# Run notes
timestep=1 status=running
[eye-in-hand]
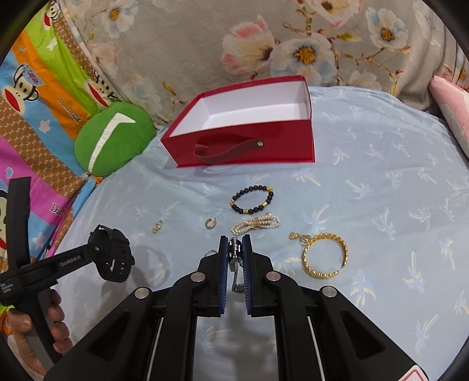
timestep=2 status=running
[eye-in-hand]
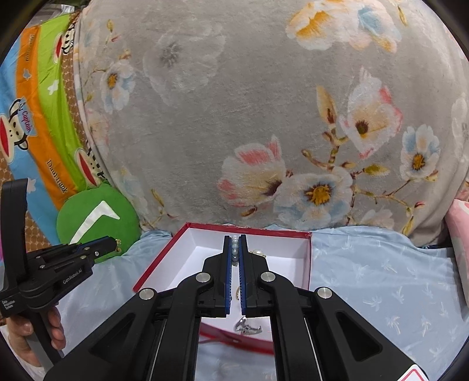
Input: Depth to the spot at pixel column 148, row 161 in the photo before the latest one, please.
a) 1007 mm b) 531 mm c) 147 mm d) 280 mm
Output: b
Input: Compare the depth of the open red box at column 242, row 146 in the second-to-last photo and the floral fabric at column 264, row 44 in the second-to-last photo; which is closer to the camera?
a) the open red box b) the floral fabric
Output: a
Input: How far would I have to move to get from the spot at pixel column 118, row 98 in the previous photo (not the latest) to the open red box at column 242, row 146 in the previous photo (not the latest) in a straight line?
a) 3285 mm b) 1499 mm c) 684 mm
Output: c
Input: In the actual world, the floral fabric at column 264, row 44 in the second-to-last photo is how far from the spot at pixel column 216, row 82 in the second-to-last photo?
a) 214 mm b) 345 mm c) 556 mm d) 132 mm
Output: a
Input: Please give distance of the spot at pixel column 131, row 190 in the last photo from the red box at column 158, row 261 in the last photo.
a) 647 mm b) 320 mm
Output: b
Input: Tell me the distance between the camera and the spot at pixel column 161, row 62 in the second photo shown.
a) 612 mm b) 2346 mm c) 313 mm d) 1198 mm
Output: c
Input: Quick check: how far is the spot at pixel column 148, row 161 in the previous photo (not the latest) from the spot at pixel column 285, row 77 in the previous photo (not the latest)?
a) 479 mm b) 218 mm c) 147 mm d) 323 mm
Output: a
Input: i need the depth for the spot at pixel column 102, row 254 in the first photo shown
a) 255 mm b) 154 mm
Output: b
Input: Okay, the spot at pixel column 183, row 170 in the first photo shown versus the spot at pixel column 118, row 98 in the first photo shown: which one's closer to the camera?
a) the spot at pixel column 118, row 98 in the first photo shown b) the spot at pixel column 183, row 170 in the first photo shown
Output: b
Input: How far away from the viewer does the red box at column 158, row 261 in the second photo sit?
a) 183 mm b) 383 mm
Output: b
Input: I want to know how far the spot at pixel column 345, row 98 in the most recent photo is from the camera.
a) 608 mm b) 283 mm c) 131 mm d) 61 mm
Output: b
